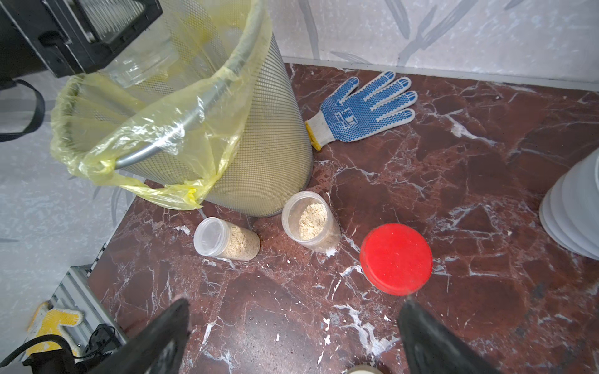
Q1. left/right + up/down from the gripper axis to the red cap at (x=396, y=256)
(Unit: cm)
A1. Shift 10.6cm to the right and 6.8cm down.

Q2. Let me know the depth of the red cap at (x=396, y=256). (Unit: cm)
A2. 21.7cm from the camera.

